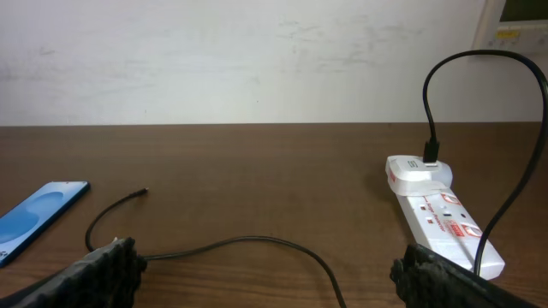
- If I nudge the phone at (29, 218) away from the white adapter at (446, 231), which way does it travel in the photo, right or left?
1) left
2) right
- 1)
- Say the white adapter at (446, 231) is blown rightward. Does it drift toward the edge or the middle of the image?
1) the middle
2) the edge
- 2)
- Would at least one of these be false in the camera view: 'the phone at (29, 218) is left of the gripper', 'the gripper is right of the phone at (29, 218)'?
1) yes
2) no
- 2)
